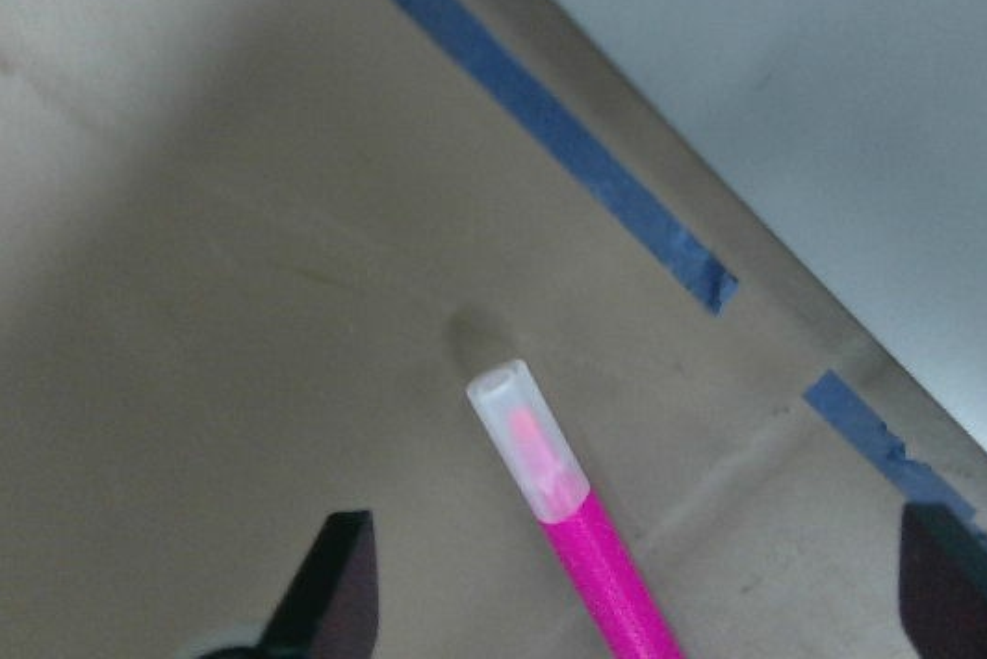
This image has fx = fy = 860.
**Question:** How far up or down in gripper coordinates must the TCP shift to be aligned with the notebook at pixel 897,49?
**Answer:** up: 0.091 m

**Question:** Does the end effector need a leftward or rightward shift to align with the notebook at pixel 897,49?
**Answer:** right

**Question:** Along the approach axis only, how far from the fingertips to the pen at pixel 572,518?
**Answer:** around 0.042 m

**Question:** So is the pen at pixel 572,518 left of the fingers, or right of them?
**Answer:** left

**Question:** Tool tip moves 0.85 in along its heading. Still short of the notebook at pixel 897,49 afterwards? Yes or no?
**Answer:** yes

